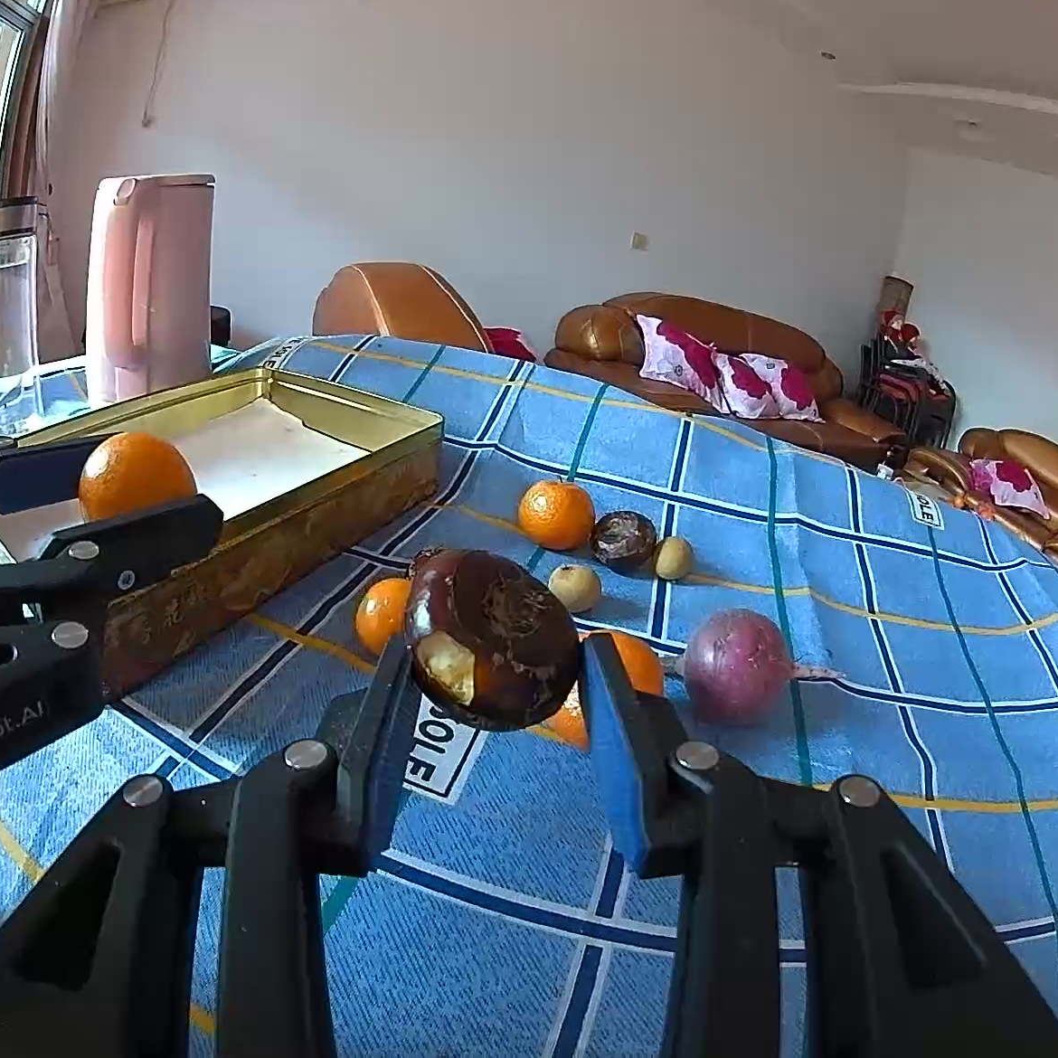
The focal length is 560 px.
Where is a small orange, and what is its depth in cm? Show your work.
Pixel: (555, 513)
Edge pixels: (516, 516), (595, 516)
Apparent span = 595 − 516 = 79 px
Physical span ≈ 4.8 cm
Depth = focal length × physical span / apparent span = 560 × 4.8 / 79 = 34.0 cm
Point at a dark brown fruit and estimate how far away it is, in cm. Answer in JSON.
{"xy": [623, 537], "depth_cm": 32.7}
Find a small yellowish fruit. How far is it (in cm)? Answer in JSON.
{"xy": [673, 557], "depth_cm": 32.1}
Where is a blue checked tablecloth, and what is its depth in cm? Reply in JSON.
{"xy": [895, 606], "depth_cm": 31.1}
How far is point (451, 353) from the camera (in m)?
0.505
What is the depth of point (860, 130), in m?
2.710
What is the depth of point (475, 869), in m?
0.150
